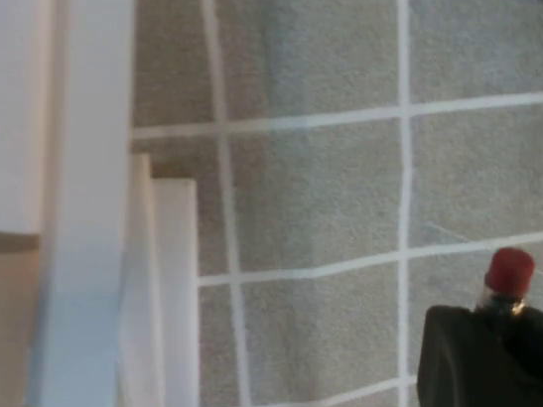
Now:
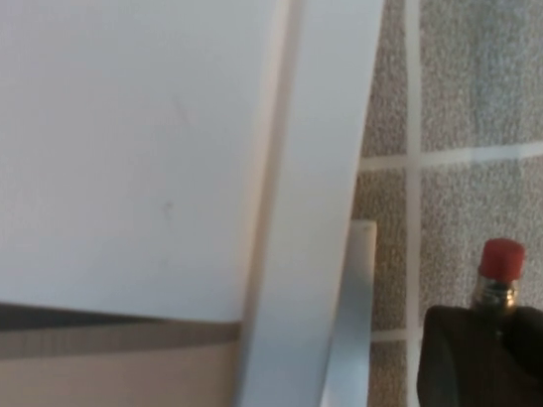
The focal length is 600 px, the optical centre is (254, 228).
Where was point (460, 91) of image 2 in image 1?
[254, 71]
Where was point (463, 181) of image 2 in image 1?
[264, 146]
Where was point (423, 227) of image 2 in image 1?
[235, 186]
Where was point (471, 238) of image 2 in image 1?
[274, 195]
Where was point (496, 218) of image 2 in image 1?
[293, 178]
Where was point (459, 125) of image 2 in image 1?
[256, 101]
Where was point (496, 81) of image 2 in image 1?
[282, 63]
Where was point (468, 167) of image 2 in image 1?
[267, 134]
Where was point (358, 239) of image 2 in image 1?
[180, 196]
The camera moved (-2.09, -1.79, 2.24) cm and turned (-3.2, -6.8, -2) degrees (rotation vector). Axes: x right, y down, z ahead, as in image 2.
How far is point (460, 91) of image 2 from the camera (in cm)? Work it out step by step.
Same point in image 1: (254, 71)
Lens distortion: small
Without the rotation = (254, 71) rotated by (3.2, 6.8, 2) degrees = (332, 35)
Shift in x = 332 - 460 = -128 px
Pixels from centre = 332 - 254 = 78 px
Depth = (focal length * move right - pixels from centre * move ahead) / shift = (600 * (-2.09) - 78 * 2.24) / (-128) = (-1254 - 174.72) / (-128) = -1428.72 / (-128) = 11.2 cm
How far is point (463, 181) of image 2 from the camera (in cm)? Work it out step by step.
Same point in image 1: (264, 146)
Lens distortion: small
Without the rotation = (264, 146) rotated by (3.2, 6.8, 2) degrees = (340, 112)
Shift in x = 340 - 463 = -123 px
Pixels from centre = 340 - 254 = 86 px
Depth = (focal length * move right - pixels from centre * move ahead) / shift = (600 * (-2.09) - 86 * 2.24) / (-123) = (-1254 - 192.64) / (-123) = -1446.64 / (-123) = 11.8 cm
